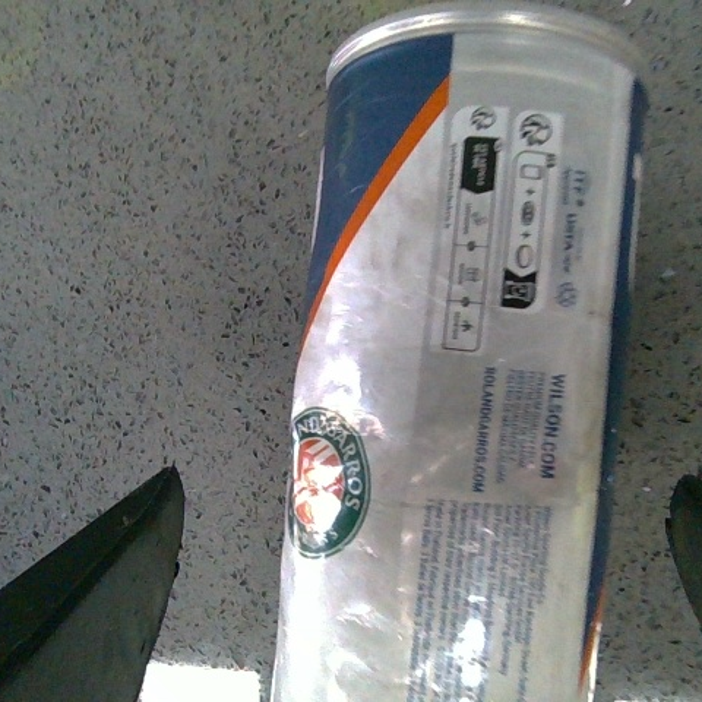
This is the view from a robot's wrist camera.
Relative to my fingers, the tennis can @ x=484, y=367 is on my right.
The gripper-frame vertical offset from the gripper line to the tennis can @ x=484, y=367 comes out to 22 mm up.
